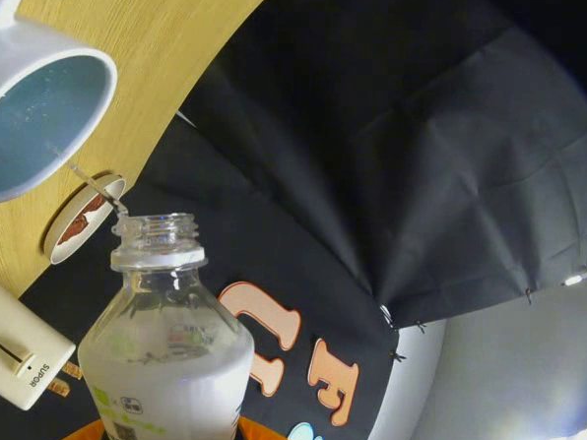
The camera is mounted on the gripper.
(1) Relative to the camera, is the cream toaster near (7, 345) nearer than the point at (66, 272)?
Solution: Yes.
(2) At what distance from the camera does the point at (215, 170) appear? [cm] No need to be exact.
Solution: 101
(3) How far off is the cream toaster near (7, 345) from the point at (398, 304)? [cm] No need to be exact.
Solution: 151
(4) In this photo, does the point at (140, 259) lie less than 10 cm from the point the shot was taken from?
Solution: Yes.
